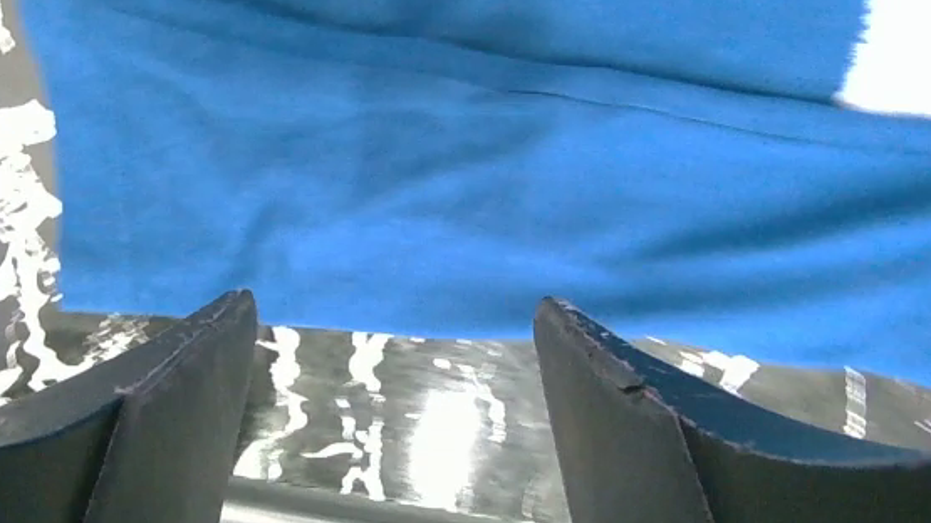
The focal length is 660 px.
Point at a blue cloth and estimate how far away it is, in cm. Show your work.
Pixel: (403, 77)
Edges: (52, 103), (832, 103)
Span in the image = 832 − 52 = 780 px
Physical span ≈ 25.7 cm
Depth = focal length × physical span / span in the image = 660 × 25.7 / 780 = 21.7 cm
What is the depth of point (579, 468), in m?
0.117
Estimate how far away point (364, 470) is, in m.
0.292
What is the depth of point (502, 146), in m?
0.213
